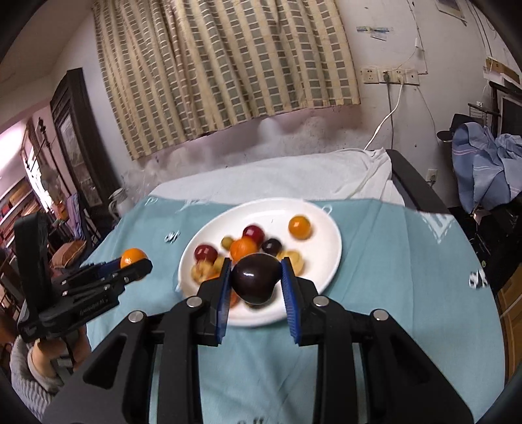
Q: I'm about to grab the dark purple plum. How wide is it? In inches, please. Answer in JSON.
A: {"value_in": 1.0}
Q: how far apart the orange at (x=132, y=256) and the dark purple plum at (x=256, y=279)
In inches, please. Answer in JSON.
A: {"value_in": 6.7}
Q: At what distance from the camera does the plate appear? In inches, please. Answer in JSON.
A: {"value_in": 9.8}
